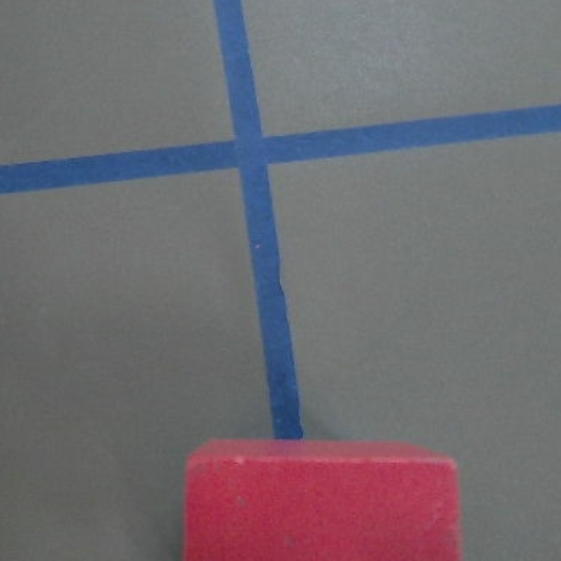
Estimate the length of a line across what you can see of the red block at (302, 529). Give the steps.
Real span ≈ 5.7 cm
Endpoints: (186, 529), (458, 529)
Span in the image = 458 - 186 = 272 px
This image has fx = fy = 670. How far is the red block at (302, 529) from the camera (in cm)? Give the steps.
Distance from the camera = focal length × real span / span in the image = 670 × 5.7 / 272 = 14.0 cm
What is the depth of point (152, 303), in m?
0.23
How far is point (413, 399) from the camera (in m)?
0.23
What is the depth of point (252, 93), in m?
0.24
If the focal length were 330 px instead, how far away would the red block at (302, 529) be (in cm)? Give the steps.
Distance from the camera = focal length × real span / span in the image = 330 × 5.7 / 272 = 6.9 cm
